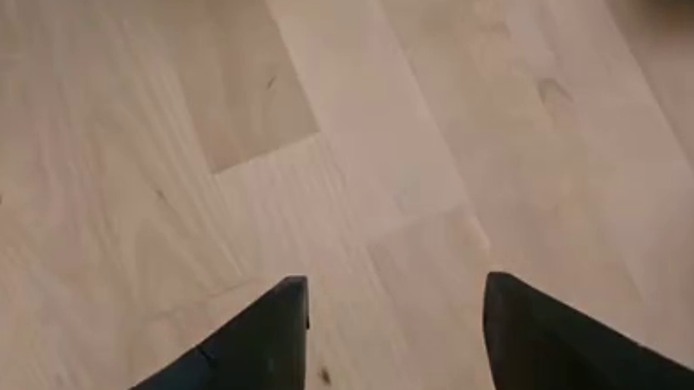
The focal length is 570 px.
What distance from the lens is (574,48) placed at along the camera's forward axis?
0.251m

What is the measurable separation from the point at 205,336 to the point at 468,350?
103 millimetres

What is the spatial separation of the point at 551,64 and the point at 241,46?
0.135m

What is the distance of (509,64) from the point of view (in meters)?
0.248

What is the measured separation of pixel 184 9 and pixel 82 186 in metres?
0.087

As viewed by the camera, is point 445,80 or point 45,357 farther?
point 445,80

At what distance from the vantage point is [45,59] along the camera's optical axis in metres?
0.240

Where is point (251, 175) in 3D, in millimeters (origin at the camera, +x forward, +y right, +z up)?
(234, -39, 8)

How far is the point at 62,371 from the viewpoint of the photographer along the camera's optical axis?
216 mm

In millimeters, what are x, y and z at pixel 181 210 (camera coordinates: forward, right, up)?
(230, -67, -7)

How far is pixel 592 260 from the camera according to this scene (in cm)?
23.3

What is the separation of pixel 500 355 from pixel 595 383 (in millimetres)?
30

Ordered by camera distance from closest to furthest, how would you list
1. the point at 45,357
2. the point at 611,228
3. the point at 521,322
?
the point at 521,322 → the point at 45,357 → the point at 611,228

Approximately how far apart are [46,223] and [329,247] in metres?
0.114

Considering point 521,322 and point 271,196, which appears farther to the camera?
point 271,196

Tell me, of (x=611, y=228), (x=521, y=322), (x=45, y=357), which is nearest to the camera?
(x=521, y=322)

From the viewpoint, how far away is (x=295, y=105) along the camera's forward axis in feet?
0.790

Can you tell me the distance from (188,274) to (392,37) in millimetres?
132

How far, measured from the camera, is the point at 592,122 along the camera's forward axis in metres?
0.245

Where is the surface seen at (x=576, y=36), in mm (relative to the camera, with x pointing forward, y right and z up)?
(252, 101, 70)

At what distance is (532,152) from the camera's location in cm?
24.1

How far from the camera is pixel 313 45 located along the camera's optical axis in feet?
0.808
